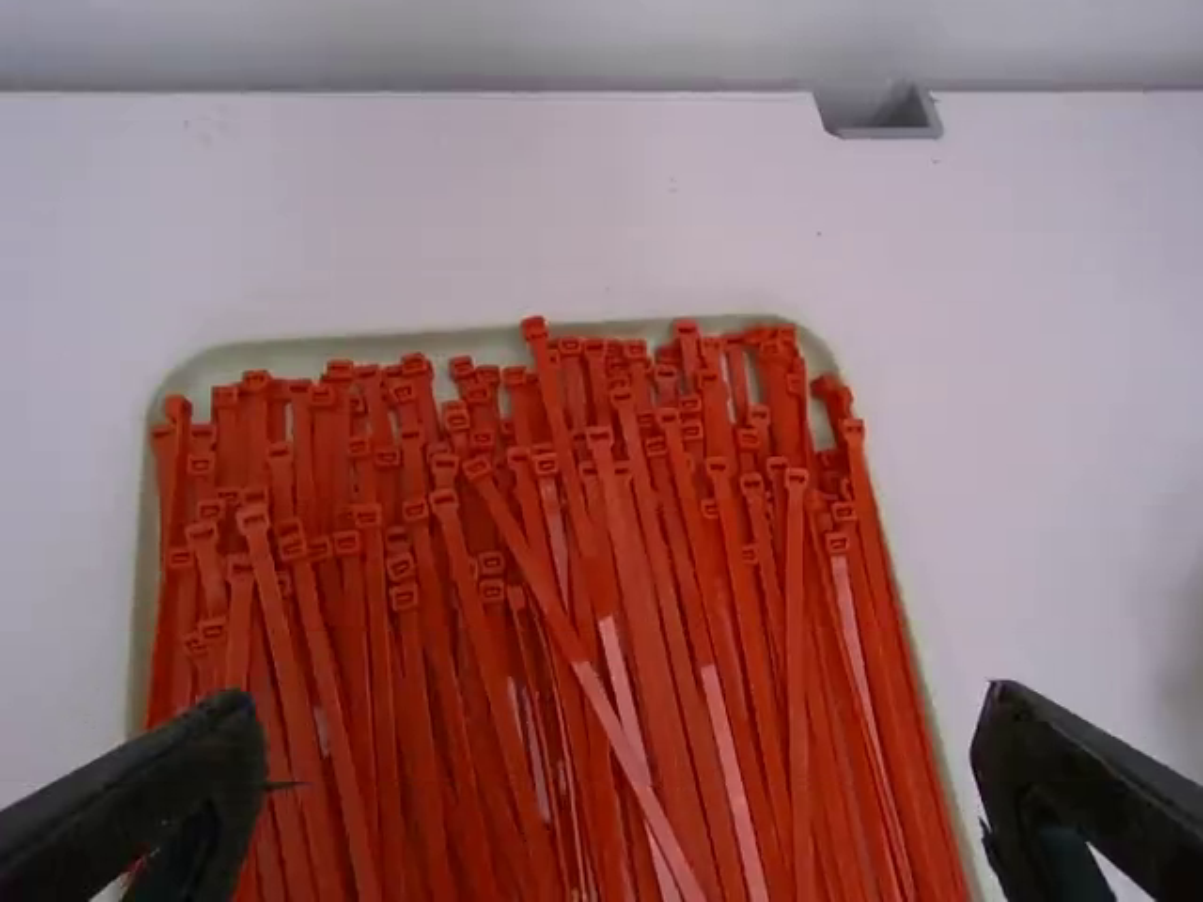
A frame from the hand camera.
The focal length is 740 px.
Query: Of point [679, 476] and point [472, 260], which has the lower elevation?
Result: point [472, 260]
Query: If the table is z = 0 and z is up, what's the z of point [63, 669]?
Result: 0 mm
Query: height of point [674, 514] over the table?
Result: 16 mm
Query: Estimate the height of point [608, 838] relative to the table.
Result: 15 mm
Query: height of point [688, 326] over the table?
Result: 15 mm
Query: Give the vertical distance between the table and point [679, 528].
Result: 16 mm
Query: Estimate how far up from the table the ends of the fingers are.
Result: 164 mm
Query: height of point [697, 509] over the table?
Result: 20 mm
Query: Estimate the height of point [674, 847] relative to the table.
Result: 16 mm
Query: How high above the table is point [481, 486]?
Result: 17 mm
